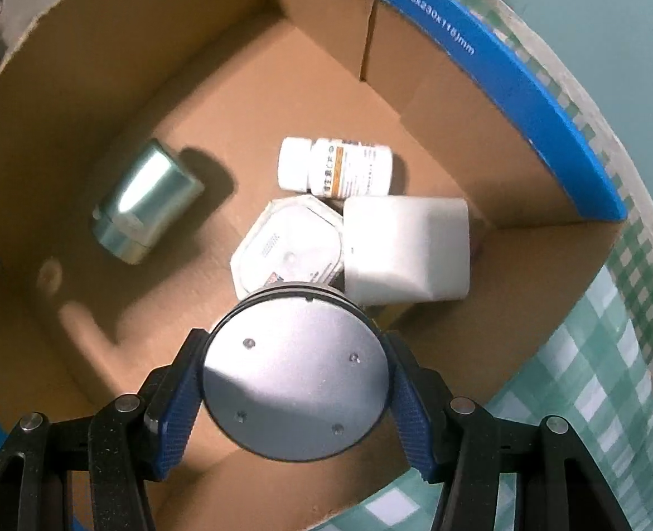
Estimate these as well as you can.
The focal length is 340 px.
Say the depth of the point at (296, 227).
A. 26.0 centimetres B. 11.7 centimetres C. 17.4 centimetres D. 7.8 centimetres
C. 17.4 centimetres
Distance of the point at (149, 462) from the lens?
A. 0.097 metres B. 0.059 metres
B. 0.059 metres
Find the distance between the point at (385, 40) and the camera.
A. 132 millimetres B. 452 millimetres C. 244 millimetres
A. 132 millimetres
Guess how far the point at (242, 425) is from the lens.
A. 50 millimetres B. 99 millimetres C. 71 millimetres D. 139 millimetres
B. 99 millimetres
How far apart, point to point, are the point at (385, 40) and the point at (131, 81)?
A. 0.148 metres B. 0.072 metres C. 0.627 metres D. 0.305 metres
A. 0.148 metres
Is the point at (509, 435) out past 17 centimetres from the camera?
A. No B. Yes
A. No
